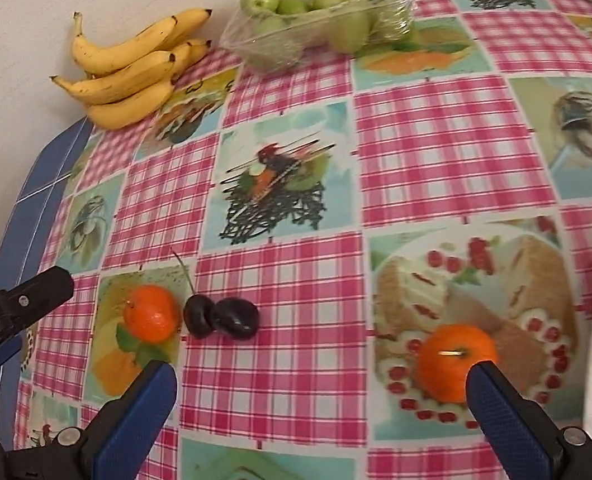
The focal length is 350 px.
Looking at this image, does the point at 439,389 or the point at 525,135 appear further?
the point at 525,135

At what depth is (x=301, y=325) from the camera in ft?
0.630

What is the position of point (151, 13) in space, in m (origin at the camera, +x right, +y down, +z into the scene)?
(-0.201, -0.312, 0.363)

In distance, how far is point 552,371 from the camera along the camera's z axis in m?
0.126

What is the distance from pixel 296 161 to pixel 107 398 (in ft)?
0.791

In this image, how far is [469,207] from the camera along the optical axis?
0.595ft

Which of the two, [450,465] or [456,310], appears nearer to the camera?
[450,465]

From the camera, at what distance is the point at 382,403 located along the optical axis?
0.155 meters

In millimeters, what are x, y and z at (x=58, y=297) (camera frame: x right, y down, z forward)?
(-116, 25, 136)

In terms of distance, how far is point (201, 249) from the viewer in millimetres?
248

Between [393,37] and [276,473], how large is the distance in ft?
1.102

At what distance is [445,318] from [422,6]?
336 mm

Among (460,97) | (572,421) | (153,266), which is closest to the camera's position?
(572,421)

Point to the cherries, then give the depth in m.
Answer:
(221, 317), 0.187 m

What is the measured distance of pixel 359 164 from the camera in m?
0.226

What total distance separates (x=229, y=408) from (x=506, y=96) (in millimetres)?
286

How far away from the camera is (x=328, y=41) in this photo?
27.2cm

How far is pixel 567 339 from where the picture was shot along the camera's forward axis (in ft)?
0.422
